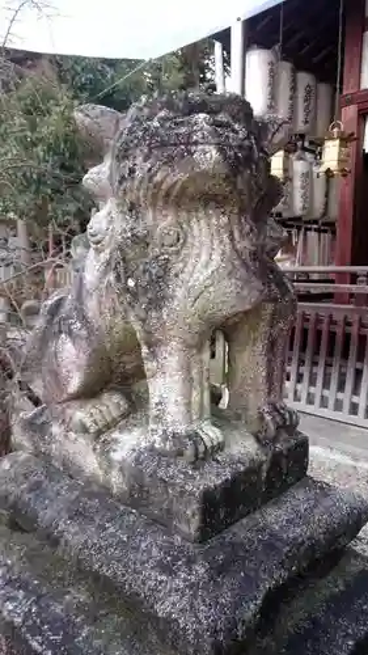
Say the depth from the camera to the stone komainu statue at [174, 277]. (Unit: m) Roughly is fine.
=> 1.78
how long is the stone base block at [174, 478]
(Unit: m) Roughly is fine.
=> 0.69
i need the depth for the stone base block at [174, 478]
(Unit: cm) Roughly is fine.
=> 176
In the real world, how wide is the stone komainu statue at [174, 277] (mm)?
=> 495
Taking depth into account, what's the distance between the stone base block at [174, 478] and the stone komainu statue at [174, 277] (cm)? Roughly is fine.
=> 46
